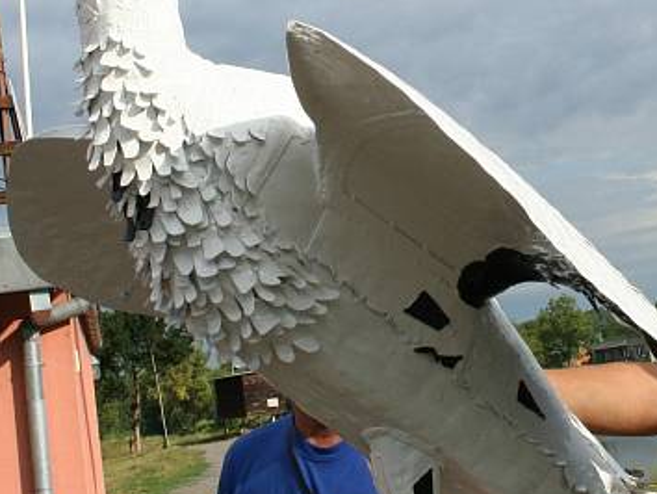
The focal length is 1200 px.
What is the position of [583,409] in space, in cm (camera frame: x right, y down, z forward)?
(45, 29, 212)

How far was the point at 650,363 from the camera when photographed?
2.11 m

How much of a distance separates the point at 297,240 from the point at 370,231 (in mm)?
127

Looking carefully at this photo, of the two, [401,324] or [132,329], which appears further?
[132,329]

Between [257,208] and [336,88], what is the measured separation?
38 cm

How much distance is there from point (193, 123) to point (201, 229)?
203 millimetres

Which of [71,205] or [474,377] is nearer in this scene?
[474,377]

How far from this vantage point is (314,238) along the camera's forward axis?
81.7 inches

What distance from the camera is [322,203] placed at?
6.75 feet

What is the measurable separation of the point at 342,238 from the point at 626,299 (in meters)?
0.58

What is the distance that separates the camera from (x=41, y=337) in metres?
7.27

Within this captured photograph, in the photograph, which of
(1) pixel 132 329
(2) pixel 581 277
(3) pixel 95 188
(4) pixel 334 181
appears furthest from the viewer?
(1) pixel 132 329

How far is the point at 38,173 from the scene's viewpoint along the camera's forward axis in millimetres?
2499

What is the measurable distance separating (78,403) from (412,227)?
621 cm

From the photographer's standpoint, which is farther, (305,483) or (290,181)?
(305,483)

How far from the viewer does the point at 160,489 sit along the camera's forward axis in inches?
823

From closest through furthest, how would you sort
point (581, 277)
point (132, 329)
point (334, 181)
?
point (581, 277)
point (334, 181)
point (132, 329)

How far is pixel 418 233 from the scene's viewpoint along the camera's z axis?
2.07 metres

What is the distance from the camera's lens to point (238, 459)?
2.86 meters

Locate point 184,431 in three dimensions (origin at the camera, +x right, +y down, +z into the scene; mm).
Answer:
(-6080, 7872, 53447)

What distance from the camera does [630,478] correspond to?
2.19 m

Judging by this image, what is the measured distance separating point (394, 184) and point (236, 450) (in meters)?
1.12

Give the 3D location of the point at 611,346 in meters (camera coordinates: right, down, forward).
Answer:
(0.52, 0.19, 2.21)
